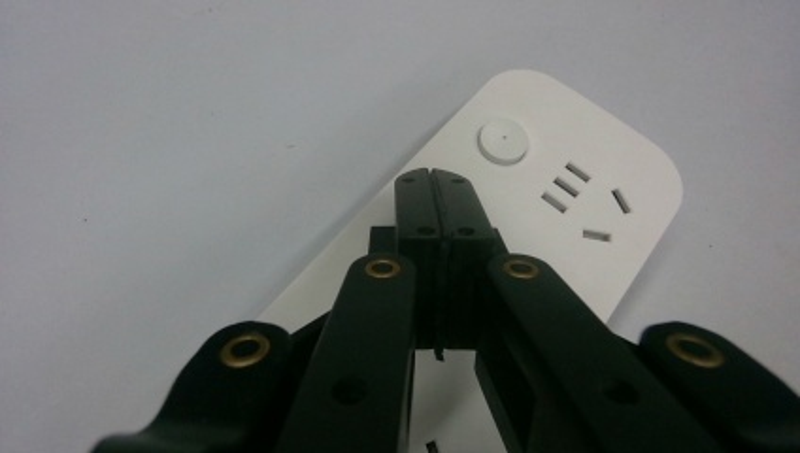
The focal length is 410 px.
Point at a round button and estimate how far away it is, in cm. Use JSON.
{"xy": [504, 142], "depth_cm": 12.3}
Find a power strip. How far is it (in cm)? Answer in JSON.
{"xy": [574, 234], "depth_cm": 11.4}
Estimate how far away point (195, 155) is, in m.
0.15
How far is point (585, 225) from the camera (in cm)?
11.5
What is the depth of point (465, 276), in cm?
8.0
